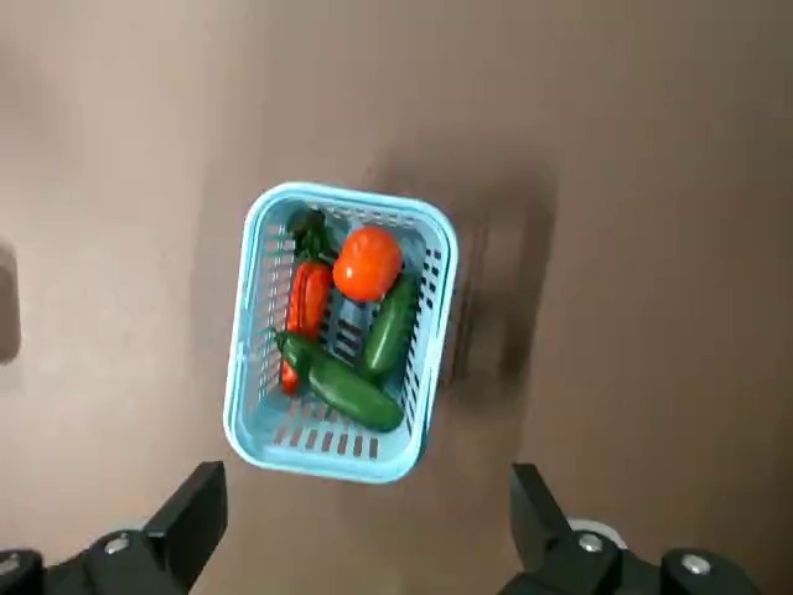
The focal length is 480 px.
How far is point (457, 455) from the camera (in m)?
0.63
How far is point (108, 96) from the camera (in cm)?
56.4
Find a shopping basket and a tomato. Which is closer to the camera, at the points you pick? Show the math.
Shopping basket: pixel (341, 332), depth: about 60.4 cm
Tomato: pixel (368, 263), depth: about 52.1 cm
Compare the depths: 52.1 < 60.4
Closer to the camera: tomato
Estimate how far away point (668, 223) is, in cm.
59.3
